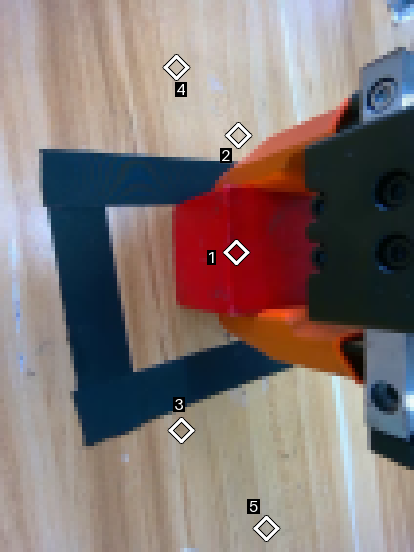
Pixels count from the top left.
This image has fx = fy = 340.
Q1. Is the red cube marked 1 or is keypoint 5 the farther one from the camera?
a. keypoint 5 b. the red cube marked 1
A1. a. keypoint 5

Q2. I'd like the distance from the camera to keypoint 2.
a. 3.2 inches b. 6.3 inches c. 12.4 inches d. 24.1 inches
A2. b. 6.3 inches

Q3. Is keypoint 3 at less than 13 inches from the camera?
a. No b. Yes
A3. b. Yes

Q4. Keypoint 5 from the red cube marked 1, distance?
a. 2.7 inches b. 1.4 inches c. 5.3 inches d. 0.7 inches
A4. c. 5.3 inches

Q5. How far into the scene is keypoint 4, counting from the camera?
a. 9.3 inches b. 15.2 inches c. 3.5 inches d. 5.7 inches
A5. d. 5.7 inches

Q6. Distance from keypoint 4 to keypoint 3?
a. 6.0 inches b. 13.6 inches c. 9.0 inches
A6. a. 6.0 inches

